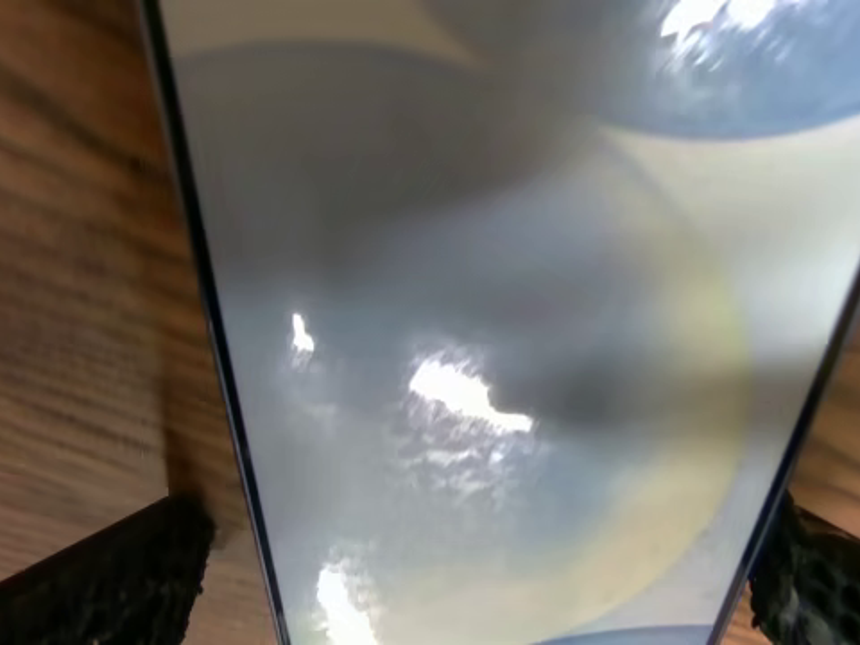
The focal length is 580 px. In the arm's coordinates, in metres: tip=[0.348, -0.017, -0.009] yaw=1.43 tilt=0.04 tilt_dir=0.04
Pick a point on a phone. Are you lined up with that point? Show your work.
Phone: pixel (545, 203)
Where the gripper would land: (479, 529)
Error right in the picture: about 0.007 m
Error up in the picture: about 0.056 m
Picture right, in the arm's axes = (cos(yaw), sin(yaw)) = (cos(1.43), sin(1.43)) = (0.140, 0.990)
Picture up, in the arm's axes = (-sin(yaw), cos(yaw)) = (-0.990, 0.140)
Move = error right * picture right + error up * picture up = 0.007 * (0.140, 0.990) + 0.056 * (-0.990, 0.140) = (-0.054, 0.015) m
Target = tip + move = (0.348, -0.017) + (-0.054, 0.015) = (0.294, -0.002) m
Distance to move = sqrt((-0.054)^2 + 0.015^2) = 0.056 m
Lined up (within 0.02 m)? 0.056 >= 0.02, so no
